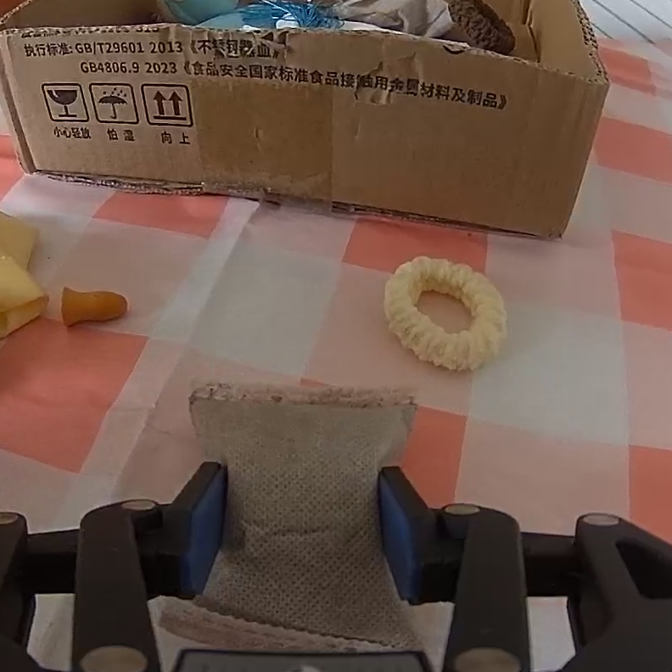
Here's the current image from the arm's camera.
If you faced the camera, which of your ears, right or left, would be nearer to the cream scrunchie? left
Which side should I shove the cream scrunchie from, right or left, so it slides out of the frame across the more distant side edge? right
